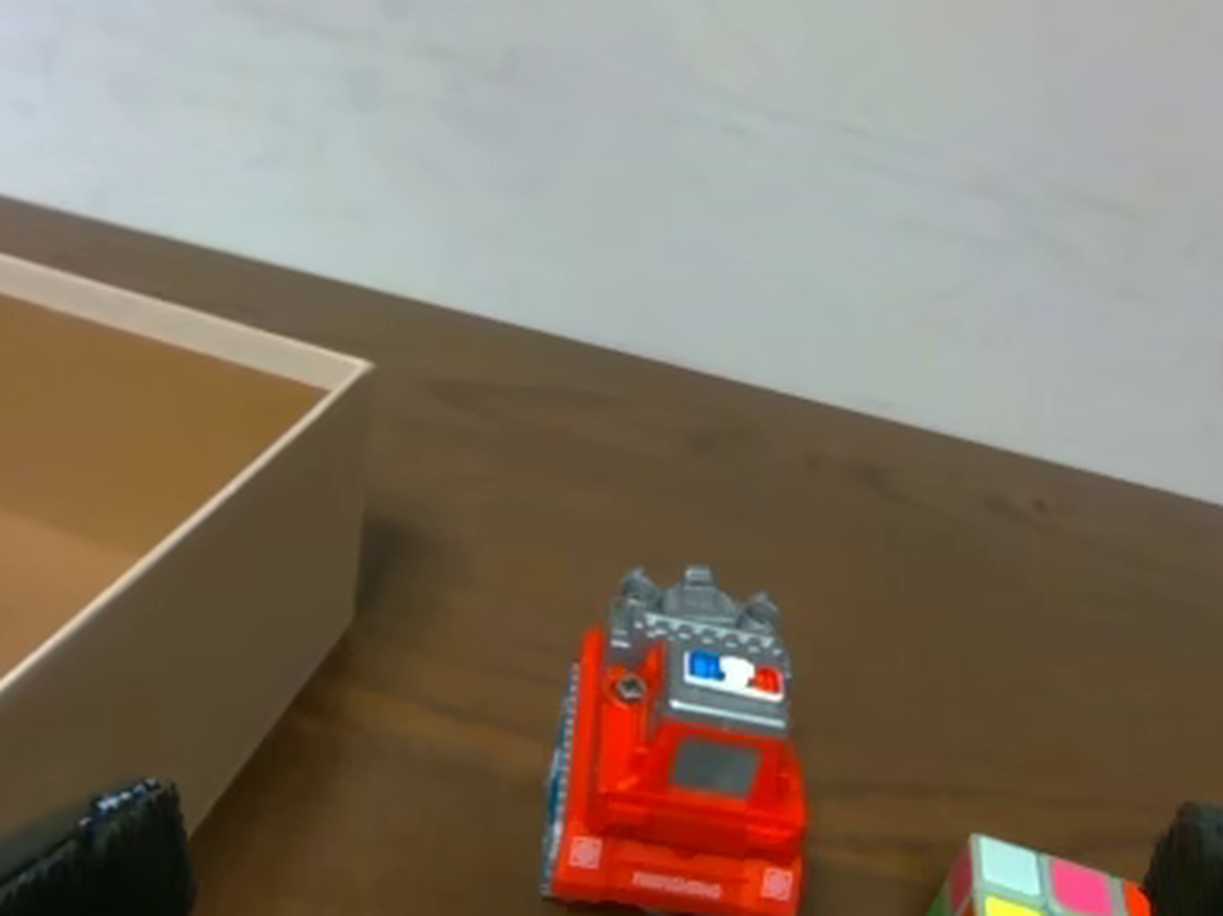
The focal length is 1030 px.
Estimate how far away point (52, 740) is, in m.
0.196
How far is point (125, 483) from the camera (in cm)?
35.1
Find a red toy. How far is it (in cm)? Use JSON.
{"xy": [679, 816], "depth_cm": 26.6}
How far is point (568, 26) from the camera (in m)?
0.526
